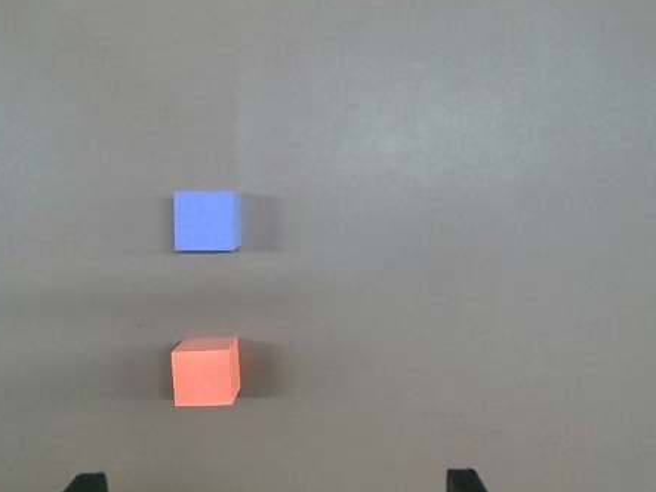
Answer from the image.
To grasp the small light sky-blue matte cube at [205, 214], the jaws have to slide left.
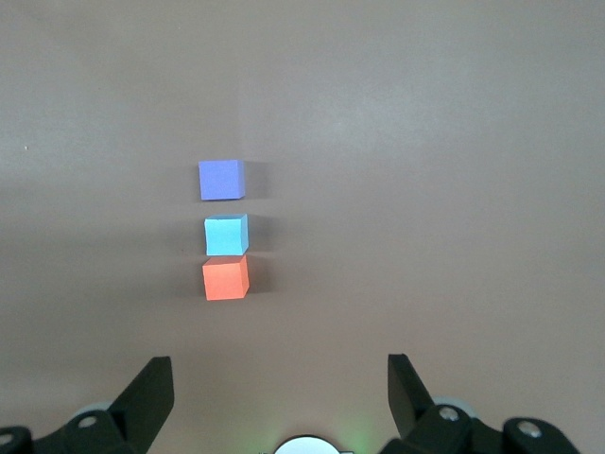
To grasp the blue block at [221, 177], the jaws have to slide left.
